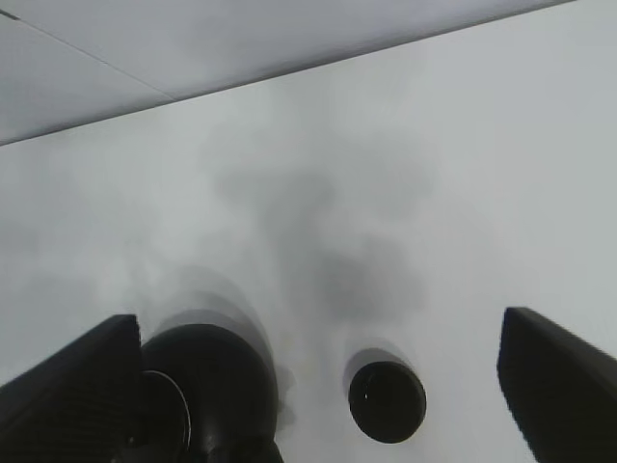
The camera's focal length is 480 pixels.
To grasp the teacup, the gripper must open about 53 millimeters.
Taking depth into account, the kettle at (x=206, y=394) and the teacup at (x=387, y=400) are 121 millimeters apart.
